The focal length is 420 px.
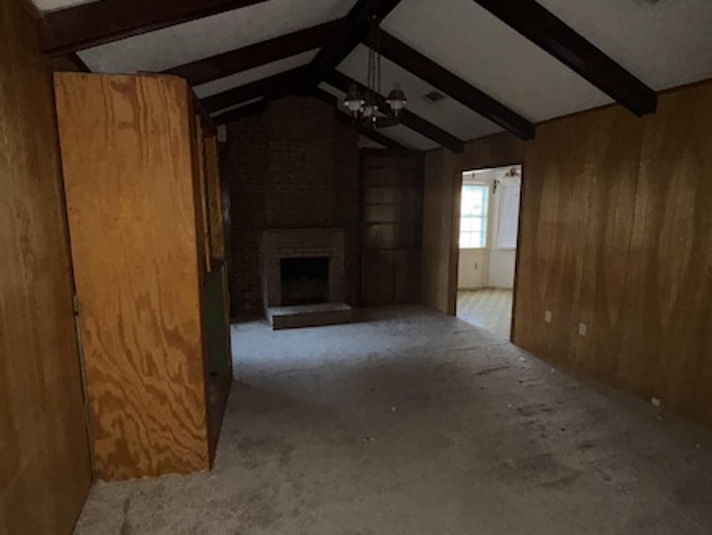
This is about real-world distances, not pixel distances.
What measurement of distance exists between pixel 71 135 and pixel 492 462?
278 cm

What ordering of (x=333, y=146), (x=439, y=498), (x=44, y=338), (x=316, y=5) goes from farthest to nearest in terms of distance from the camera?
(x=333, y=146) → (x=316, y=5) → (x=439, y=498) → (x=44, y=338)

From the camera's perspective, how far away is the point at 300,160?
18.4 ft

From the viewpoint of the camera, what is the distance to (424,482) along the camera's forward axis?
7.41 feet

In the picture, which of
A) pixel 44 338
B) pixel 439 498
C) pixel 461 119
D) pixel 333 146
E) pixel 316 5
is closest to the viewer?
pixel 44 338

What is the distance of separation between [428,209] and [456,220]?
0.68m

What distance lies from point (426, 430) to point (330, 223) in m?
3.58

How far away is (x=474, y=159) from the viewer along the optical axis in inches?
206

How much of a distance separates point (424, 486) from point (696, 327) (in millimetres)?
2175

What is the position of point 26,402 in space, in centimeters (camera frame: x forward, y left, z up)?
(150, 119, -49)

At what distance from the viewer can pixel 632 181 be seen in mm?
3261

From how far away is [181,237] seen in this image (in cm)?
212

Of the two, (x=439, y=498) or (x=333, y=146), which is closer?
(x=439, y=498)

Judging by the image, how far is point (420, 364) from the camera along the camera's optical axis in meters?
3.99

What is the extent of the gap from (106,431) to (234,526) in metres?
0.85

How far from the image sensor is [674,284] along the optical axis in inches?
118

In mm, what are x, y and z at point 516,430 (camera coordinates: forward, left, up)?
(2805, -1054, -1073)

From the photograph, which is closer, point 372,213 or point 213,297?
point 213,297

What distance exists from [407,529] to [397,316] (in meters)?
3.93

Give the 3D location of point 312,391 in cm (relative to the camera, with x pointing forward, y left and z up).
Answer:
(338, 35, -99)

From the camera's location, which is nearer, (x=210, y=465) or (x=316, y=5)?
(x=210, y=465)

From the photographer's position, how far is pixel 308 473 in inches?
91.8

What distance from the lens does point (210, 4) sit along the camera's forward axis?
6.78 feet
